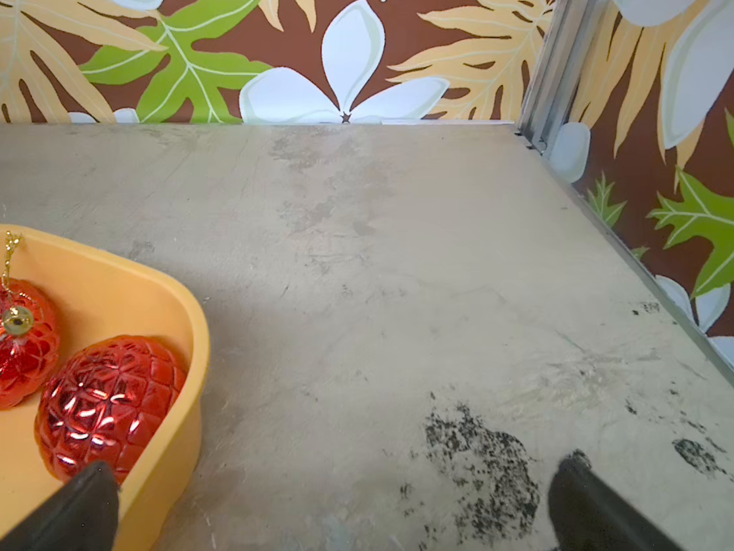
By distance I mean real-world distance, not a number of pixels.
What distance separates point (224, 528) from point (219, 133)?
32.7cm

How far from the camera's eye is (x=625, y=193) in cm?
42.8

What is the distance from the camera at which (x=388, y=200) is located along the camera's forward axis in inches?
14.06

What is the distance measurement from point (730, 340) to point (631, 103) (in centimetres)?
20.2

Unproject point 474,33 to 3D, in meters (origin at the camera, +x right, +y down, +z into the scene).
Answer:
(0.110, -0.236, 0.452)

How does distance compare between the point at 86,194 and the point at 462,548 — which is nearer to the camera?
the point at 462,548

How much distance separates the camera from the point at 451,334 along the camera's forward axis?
0.267 m

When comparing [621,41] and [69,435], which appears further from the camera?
[621,41]

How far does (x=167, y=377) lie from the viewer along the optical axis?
17.2cm

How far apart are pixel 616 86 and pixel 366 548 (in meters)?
0.433

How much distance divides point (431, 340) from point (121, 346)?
0.162 meters

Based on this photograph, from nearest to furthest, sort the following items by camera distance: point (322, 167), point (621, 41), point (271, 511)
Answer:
point (271, 511) < point (322, 167) < point (621, 41)

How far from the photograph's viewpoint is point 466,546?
19.1cm

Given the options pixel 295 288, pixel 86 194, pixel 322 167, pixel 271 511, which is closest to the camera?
pixel 271 511

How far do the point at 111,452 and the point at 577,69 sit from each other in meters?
0.515

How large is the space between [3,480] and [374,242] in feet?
0.763

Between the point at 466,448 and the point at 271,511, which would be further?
the point at 466,448

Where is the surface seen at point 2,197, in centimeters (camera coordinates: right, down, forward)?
(-27.6, -5.5, 30.9)

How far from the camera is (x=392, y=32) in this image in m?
0.436

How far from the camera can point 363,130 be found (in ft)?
1.450

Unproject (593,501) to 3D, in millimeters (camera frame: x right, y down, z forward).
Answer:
(41, 38, 89)

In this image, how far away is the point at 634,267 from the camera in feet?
1.111

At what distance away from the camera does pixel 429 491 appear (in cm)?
20.4
